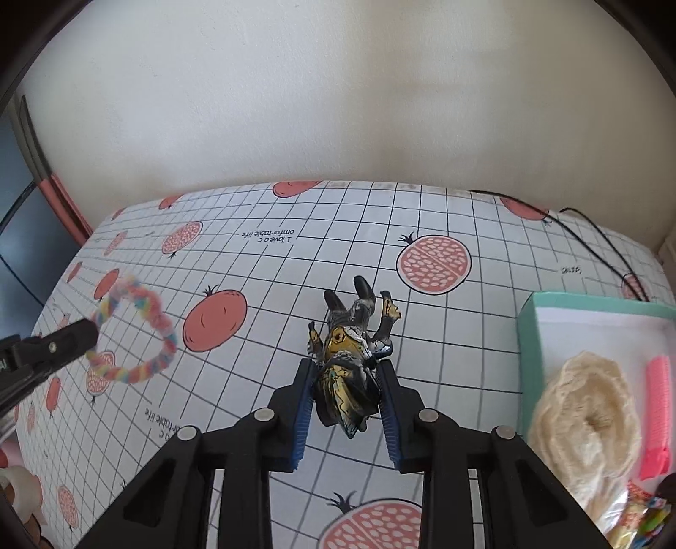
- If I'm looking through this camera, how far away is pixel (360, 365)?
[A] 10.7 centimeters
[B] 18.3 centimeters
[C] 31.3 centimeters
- [A] 10.7 centimeters
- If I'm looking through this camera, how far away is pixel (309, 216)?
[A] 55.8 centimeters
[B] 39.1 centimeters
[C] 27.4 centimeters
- [C] 27.4 centimeters
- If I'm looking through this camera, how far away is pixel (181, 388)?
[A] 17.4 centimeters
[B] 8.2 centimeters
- [A] 17.4 centimeters
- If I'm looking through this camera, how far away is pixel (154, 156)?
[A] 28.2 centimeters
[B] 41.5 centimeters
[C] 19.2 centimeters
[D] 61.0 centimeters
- [B] 41.5 centimeters
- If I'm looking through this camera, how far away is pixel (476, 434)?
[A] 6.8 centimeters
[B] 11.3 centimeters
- [A] 6.8 centimeters
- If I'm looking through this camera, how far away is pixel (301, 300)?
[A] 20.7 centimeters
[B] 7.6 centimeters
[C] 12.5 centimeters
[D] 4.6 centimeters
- [A] 20.7 centimeters
